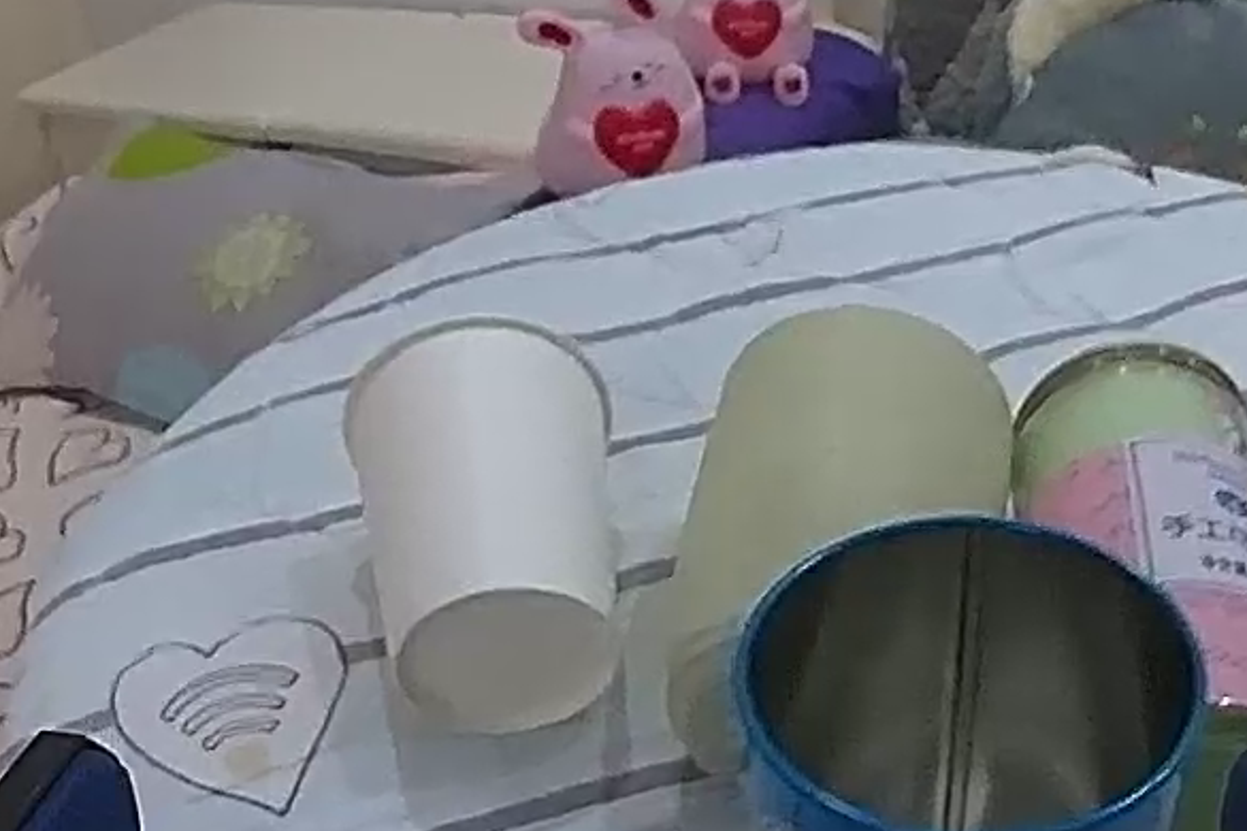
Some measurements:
How long do you think the white paper cup near (480,418) is? About 0.104 m.
Give your best guess for how wide the white paper cup near (480,418) is. About 0.057 m.
From this vantage point, how far off is the white paper cup near (480,418)? About 0.316 m.
How far back from the lens is the blue metal cup near (966,708)? About 0.211 m.
